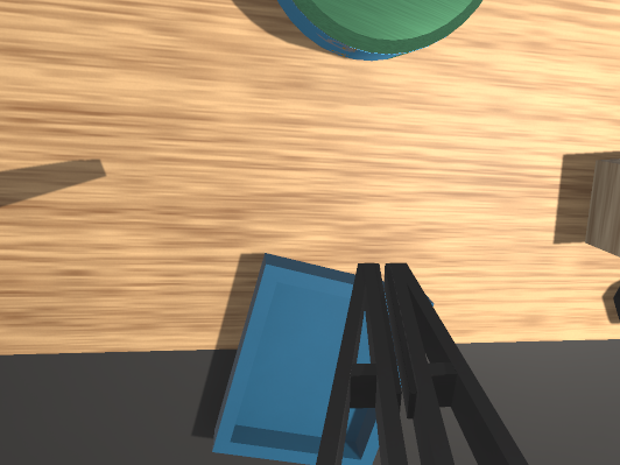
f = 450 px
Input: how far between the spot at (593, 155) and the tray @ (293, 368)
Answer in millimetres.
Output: roughly 180 mm
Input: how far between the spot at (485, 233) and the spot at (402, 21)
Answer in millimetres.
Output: roughly 111 mm
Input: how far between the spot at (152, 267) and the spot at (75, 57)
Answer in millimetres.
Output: roughly 88 mm
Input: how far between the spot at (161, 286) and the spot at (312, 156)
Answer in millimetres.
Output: roughly 89 mm
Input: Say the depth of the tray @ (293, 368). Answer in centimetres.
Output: Close to 22.3 cm.
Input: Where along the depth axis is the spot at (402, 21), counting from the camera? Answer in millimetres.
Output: The depth is 156 mm.
